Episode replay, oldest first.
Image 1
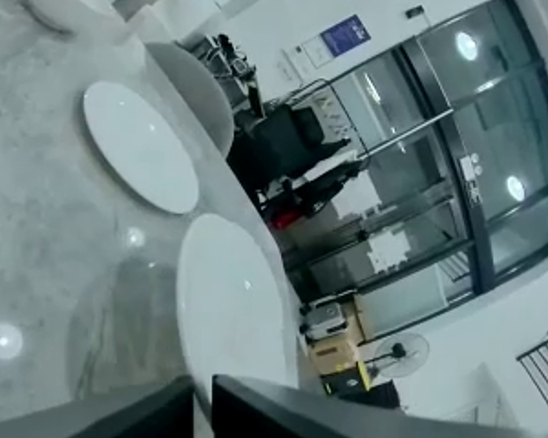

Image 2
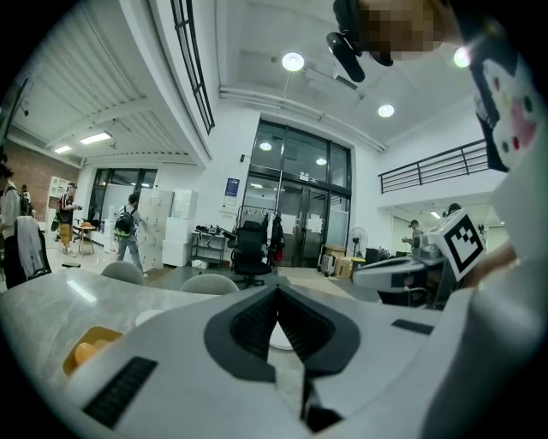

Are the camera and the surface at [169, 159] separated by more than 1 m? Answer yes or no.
Yes.
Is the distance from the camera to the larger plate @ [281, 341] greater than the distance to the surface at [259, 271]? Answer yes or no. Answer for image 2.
No.
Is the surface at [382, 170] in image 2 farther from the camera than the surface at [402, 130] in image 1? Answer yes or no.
Yes.
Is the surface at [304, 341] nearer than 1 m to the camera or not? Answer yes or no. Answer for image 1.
No.
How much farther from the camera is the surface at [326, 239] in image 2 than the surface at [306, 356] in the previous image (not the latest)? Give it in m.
0.79
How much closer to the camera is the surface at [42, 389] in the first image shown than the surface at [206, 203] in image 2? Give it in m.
2.78
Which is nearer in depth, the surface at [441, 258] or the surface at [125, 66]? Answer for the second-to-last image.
surface at [125, 66]
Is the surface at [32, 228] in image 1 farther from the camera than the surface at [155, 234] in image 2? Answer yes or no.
No.
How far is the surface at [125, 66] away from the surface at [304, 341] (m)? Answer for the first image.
3.27
